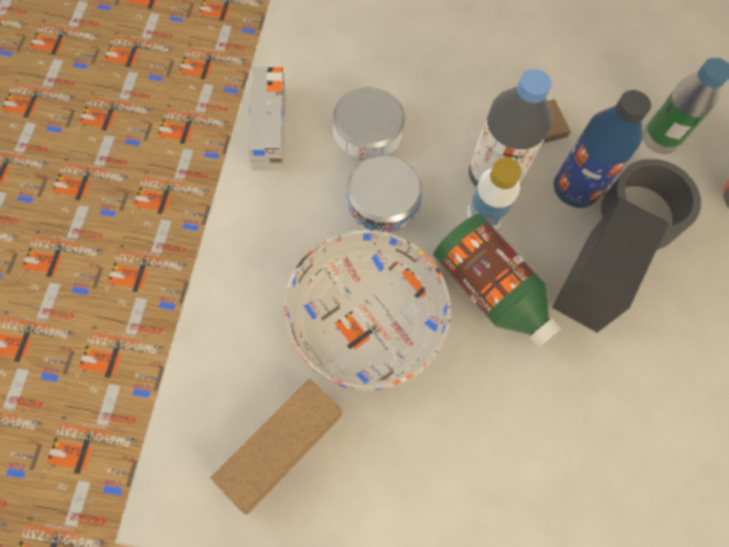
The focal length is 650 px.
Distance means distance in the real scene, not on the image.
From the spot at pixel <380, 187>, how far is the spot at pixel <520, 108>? About 172 mm
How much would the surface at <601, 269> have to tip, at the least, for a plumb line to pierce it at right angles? About 0 degrees
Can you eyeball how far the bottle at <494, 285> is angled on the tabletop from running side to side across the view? About 52 degrees
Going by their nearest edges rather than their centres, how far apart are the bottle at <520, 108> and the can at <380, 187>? About 66 mm
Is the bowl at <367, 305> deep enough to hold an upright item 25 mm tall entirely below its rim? Yes
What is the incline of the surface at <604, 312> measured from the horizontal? About 90 degrees
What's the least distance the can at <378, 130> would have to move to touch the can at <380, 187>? About 11 mm
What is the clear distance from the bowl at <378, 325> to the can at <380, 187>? About 21 mm
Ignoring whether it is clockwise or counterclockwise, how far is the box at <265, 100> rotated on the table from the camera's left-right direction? About 89 degrees
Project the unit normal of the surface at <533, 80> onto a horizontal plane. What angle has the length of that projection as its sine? About 0 degrees
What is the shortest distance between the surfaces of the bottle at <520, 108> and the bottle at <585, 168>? About 38 mm
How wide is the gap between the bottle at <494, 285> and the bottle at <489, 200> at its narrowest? About 6 mm
